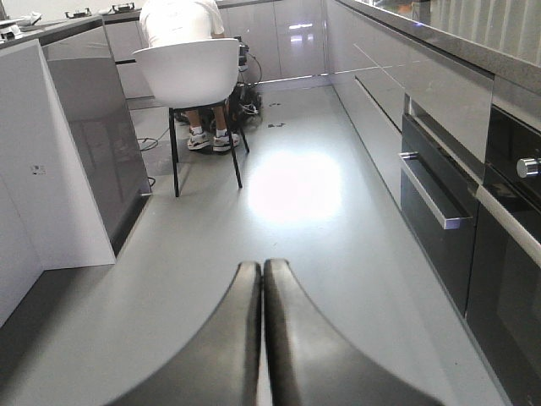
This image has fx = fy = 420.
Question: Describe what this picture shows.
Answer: A view down a kitchen-like aisle with a smooth grey floor, cabinets and counters on both sides, and a person in a light top at the far end, with the dark jaws of a gripper at the bottom.

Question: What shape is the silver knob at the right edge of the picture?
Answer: Round, like a short cylinder

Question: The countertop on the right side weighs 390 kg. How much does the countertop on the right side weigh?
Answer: The countertop on the right side weighs 390 kg.

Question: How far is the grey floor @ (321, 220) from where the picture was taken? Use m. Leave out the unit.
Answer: 1.81

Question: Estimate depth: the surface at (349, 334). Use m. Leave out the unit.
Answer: 1.24

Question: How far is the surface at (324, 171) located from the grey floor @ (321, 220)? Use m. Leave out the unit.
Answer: 0.49

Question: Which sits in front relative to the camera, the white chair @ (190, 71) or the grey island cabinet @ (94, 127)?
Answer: grey island cabinet

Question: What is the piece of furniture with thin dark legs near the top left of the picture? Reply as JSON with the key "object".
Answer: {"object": "chair"}

